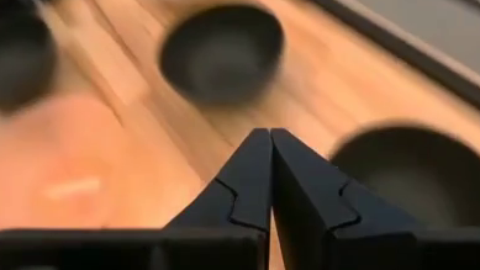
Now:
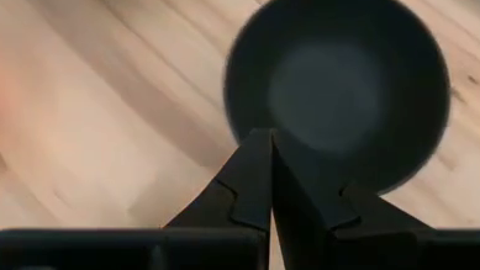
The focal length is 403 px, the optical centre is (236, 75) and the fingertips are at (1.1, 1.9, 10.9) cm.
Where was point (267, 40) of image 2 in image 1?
[350, 163]
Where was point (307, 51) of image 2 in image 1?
[387, 178]
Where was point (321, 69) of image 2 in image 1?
[397, 196]
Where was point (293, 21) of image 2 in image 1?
[372, 151]
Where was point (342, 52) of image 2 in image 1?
[415, 182]
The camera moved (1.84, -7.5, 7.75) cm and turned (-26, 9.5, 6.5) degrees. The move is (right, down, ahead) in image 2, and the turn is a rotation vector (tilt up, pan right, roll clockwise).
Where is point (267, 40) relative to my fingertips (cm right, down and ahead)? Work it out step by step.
Match in image 1: (350, 163)
Lens distortion: small
Without the rotation = (350, 163) rotated by (26, -9.5, -6.5) degrees = (279, -33)
Disparity in y = -33 − 40 = -73 px
Pixels from centre = -33 − 75 = -108 px
Depth = (focal length × move down − pixels from centre × move ahead) ÷ disparity = (403 × (-7.5) − (-108) × 7.75) ÷ (-73) = (-3022.5 − (-837)) ÷ (-73) = -2185.5 ÷ (-73) = 29.9 cm
Right of the camera = (x − centre x) × depth ÷ focal length = (267 − 236) × 29.9 ÷ 403 = 2.3 cm
Down from the camera = (y − centre y) × depth ÷ focal length = (40 − 75) × 29.9 ÷ 403 = -2.6 cm
Offset = (right, down, depth) − fingertips = (2.3, -2.6, 29.9) − (1.1, 1.9, 10.9) = (1.2, -4.5, 19.0) cm
Between the fingers? no
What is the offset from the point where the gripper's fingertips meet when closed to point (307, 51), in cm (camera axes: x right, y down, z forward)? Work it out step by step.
Match in image 1: (387, 178)
Lens distortion: small
Without the rotation = (387, 178) rotated by (26, -9.5, -6.5) degrees = (313, -22)
Disparity in y = -22 − 51 = -73 px
Pixels from centre = -22 − 75 = -97 px
Depth = (focal length × move down − pixels from centre × move ahead) ÷ disparity = (403 × (-7.5) − (-97) × 7.75) ÷ (-73) = (-3022.5 − (-751.75)) ÷ (-73) = -2270.75 ÷ (-73) = 31.1 cm
Right of the camera = (x − centre x) × depth ÷ focal length = (307 − 236) × 31.1 ÷ 403 = 5.5 cm
Down from the camera = (y − centre y) × depth ÷ focal length = (51 − 75) × 31.1 ÷ 403 = -1.9 cm
Offset = (right, down, depth) − fingertips = (5.5, -1.9, 31.1) − (1.1, 1.9, 10.9) = (4.4, -3.8, 20.2) cm
Between the fingers? no
